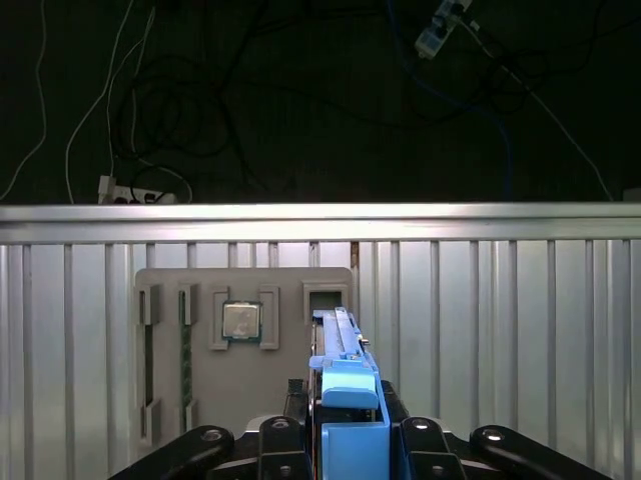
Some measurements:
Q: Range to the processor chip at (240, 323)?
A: approx. 14.3 inches
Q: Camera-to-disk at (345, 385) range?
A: approx. 5.0 inches
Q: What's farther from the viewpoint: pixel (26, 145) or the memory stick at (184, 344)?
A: pixel (26, 145)
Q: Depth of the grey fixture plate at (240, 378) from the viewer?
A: approx. 14.7 inches
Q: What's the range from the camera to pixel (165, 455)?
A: approx. 3.7 inches
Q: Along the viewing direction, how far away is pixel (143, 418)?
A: approx. 14.0 inches
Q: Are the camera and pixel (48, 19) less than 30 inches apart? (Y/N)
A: N
